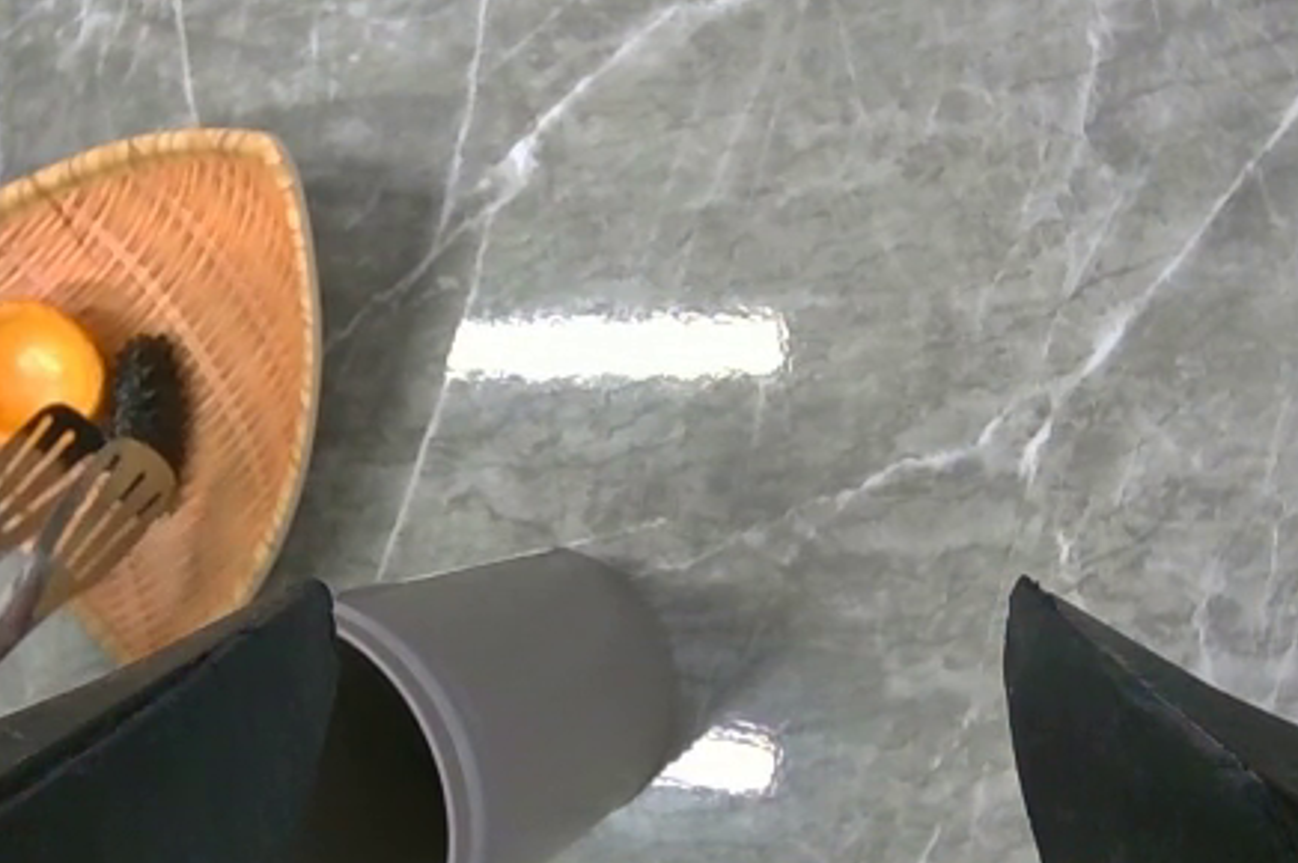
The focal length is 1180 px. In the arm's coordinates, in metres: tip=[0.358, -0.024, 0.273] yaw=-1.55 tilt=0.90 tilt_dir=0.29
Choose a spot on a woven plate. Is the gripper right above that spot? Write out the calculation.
Woven plate: pixel (177, 233)
Going straight down, the gripper lands at: (945, 509)
Offset right in the picture: about -0.303 m
Offset up in the picture: about 0.107 m
Picture right, in the arm's axes = (cos(yaw), sin(yaw)) = (cos(-1.55), sin(-1.55)) = (0.021, -1.000)
Picture up, in the arm's axes = (-sin(yaw), cos(yaw)) = (1.000, 0.021)
Move = offset right * picture right + offset up * picture up = -0.303 * (0.021, -1.000) + 0.107 * (1.000, 0.021) = (0.101, 0.305) m
Goal = tip + move = (0.358, -0.024) + (0.101, 0.305) = (0.459, 0.281) m
Distance to move = sqrt(0.101^2 + 0.305^2) = 0.321 m
Lined up (within 0.02 m)? 0.321 >= 0.02, so no
